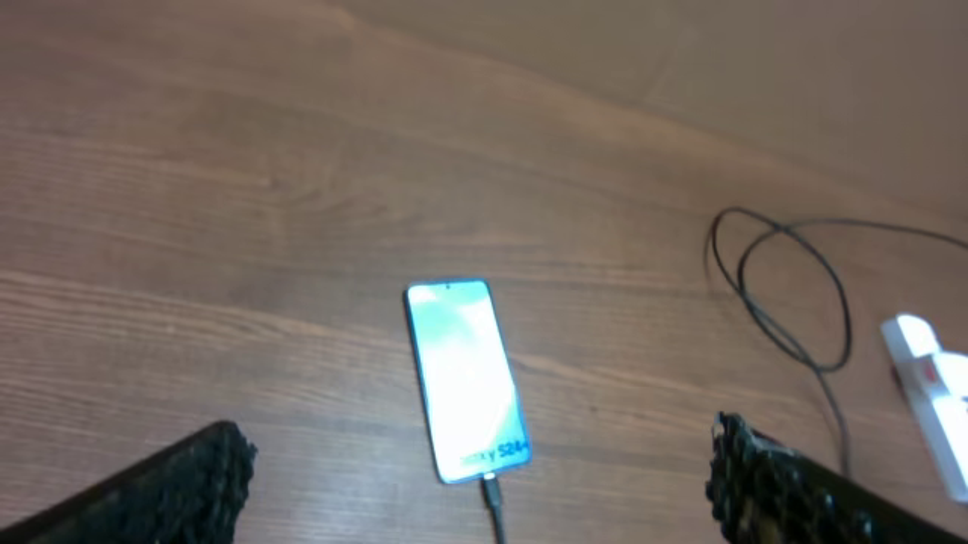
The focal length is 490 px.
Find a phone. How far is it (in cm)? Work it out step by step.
Location: (475, 414)
Opposite edges: (444, 282), (487, 473)
Size in pixels = sqrt((487 - 444)^2 + (473 - 282)^2) = 196 px
True size: about 15.6 cm
Distance = focal length * true size / size in pixels = 490 * 15.6 / 196 = 39.0 cm
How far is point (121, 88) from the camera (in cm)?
41.2
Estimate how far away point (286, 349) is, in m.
0.362
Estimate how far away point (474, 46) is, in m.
0.587
